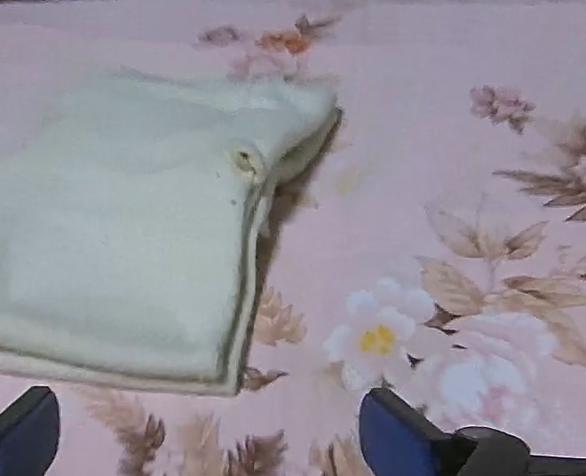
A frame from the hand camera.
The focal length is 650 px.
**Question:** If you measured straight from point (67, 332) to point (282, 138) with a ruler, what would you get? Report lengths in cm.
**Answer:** Approximately 17.0 cm.

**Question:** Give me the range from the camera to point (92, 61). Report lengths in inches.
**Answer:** Around 22.0 in.

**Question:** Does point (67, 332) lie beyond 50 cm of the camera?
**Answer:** no

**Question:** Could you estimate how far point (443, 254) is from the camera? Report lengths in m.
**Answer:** Estimated at 0.330 m.

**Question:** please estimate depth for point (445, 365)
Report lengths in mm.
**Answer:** About 276 mm.

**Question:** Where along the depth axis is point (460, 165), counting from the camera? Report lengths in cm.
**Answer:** Point (460, 165) sits about 38.8 cm away.

